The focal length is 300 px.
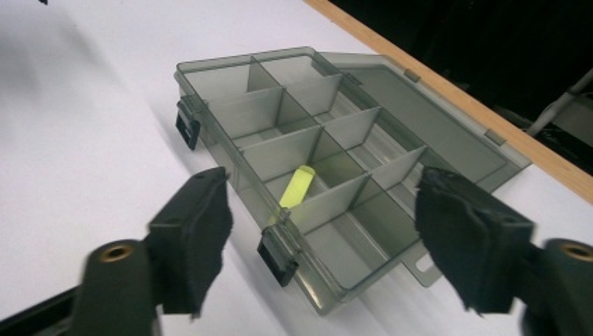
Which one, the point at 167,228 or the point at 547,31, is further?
the point at 547,31

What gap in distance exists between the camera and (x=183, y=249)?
65 mm

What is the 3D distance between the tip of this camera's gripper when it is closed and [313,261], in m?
0.047

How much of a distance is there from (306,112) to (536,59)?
195.3 centimetres

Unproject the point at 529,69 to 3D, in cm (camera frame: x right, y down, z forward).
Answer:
(127.2, -54.2, 163.5)

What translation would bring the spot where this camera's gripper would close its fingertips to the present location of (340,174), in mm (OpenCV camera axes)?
(22, -5, 98)

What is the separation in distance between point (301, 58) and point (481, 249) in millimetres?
255

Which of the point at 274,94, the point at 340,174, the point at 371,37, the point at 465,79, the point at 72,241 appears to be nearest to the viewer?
the point at 72,241

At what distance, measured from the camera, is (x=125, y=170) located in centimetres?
20.2

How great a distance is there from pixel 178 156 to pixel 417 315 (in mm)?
188

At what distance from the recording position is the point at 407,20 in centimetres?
138.0

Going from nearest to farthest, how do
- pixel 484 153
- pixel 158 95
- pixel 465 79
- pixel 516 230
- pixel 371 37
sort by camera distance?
pixel 516 230, pixel 158 95, pixel 484 153, pixel 371 37, pixel 465 79

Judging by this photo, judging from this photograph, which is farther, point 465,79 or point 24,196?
point 465,79

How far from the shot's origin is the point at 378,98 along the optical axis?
323mm

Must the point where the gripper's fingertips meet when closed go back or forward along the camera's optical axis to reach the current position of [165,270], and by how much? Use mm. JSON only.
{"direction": "back", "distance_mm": 46}

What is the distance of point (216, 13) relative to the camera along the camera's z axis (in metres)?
0.390

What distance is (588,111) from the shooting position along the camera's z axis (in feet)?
4.024

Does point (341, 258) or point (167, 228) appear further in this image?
point (341, 258)

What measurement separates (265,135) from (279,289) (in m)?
0.127

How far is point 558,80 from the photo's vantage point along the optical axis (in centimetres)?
157.7

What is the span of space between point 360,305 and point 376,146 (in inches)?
5.39

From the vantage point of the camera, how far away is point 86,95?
241mm

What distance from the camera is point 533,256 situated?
2.54 inches

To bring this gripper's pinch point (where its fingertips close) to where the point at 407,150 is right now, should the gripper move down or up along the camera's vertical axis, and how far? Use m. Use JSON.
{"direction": "up", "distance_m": 0.023}

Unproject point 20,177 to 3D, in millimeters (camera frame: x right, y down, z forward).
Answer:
(-167, 5, 183)

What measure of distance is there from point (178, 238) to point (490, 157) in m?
0.318

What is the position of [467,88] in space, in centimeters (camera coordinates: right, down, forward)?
(108.1, -50.2, 189.1)
